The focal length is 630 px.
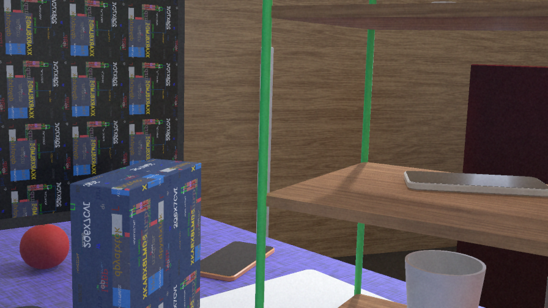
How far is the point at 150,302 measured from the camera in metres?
0.570

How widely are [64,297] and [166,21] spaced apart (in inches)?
15.15

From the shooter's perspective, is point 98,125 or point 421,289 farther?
point 98,125

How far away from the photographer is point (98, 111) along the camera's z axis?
27.36 inches

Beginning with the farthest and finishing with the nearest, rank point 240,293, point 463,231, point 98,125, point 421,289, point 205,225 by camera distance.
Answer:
point 205,225
point 240,293
point 98,125
point 421,289
point 463,231

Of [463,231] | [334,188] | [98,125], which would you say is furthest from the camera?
[98,125]

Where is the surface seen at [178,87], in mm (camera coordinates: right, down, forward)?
(-113, -80, 748)

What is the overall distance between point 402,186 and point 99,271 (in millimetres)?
316

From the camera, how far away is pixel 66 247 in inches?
36.38

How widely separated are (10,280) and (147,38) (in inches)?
16.24

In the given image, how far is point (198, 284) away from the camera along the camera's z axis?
26.46 inches

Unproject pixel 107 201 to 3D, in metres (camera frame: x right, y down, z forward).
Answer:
(-0.140, 0.040, 0.528)

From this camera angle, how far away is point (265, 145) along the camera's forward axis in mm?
593

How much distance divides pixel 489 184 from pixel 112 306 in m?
0.387

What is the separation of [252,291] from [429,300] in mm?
320

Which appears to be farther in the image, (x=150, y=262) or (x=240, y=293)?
(x=240, y=293)

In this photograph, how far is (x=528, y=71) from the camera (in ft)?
8.937

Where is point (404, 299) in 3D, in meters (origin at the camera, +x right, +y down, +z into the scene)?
(0.177, 0.197, 0.851)

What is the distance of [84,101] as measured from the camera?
0.684 meters

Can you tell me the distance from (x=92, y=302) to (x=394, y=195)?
29.9 cm

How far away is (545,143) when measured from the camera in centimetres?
270.0

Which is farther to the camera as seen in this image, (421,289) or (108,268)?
(421,289)

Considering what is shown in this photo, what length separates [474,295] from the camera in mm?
598
